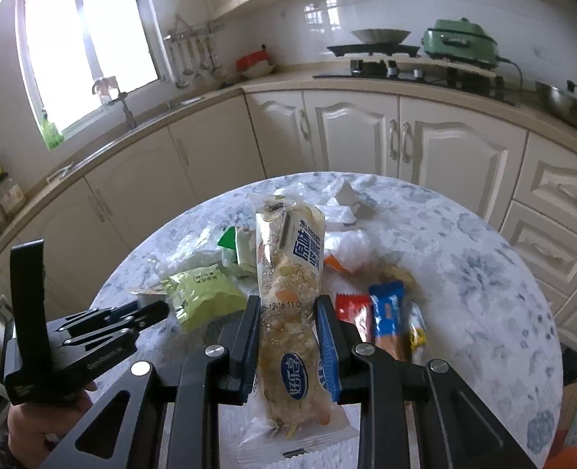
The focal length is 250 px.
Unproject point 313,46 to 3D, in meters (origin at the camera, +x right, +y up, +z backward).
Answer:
(0.148, 1.117, -1.171)

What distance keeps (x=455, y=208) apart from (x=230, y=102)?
108.2 cm

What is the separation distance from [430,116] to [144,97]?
148.2cm

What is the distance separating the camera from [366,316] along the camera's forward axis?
0.181m

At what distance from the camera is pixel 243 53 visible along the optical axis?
1.410m

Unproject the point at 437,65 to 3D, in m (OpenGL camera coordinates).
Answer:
(0.447, 0.508, -0.516)

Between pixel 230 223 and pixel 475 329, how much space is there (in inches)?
12.02

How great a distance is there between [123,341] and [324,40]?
5.097 feet

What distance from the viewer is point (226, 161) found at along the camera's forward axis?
1160 millimetres

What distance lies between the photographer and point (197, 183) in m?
1.097

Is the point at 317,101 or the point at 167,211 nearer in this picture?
the point at 317,101

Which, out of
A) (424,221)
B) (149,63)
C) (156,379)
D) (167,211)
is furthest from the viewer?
(149,63)

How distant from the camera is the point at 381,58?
2.088ft

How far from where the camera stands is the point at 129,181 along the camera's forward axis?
2.822ft

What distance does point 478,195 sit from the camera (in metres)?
0.571

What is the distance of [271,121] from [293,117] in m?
0.148

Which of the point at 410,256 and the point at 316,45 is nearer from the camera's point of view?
the point at 410,256

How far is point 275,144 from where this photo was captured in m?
1.143

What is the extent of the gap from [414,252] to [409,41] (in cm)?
112.4

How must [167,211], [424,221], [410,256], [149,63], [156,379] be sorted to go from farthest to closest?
[149,63]
[167,211]
[424,221]
[410,256]
[156,379]

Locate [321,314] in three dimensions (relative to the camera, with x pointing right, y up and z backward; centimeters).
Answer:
(1.4, -3.4, -10.2)

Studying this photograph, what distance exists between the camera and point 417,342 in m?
0.148
